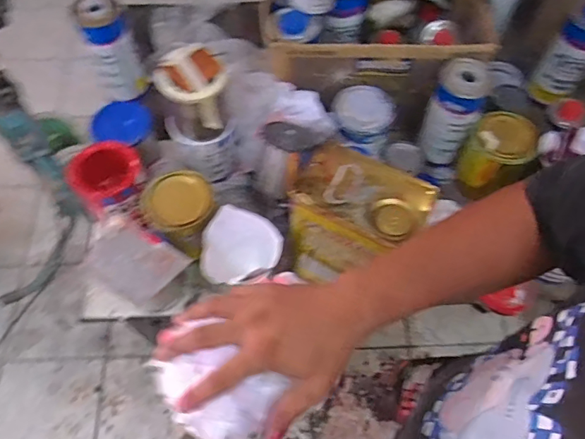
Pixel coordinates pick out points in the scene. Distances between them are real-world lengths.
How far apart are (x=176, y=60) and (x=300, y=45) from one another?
20.2 centimetres

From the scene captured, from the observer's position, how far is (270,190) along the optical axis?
2.582ft

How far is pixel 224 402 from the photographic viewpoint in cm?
39.7

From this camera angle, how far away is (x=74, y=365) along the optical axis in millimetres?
1465

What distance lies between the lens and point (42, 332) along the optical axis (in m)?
1.499

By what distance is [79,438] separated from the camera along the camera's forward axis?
54.02 inches

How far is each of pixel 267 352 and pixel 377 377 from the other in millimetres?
1146

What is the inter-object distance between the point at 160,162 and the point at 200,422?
1.762ft

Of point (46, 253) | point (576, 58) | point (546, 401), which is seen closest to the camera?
point (546, 401)

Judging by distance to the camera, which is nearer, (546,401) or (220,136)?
(546,401)

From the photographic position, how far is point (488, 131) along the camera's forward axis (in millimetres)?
826

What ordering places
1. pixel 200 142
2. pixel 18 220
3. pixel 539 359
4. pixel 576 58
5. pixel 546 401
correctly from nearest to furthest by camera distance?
pixel 546 401
pixel 539 359
pixel 200 142
pixel 576 58
pixel 18 220

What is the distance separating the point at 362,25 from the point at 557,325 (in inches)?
28.63

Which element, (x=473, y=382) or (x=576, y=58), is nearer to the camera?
(x=473, y=382)

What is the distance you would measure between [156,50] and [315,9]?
1.371 feet

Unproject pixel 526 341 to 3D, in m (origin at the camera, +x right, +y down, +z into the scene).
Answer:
(0.195, 0.101, 0.403)

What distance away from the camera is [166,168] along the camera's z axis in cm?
84.2

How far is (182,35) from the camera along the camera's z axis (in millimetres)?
1055

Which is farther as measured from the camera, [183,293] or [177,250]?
[183,293]

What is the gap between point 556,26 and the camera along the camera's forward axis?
108.1 cm

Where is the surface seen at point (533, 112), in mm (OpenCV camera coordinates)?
(493, -219, 1002)

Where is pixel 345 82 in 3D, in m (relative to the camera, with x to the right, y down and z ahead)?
(0.093, -0.241, 0.866)

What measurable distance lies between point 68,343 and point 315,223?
117.9 cm
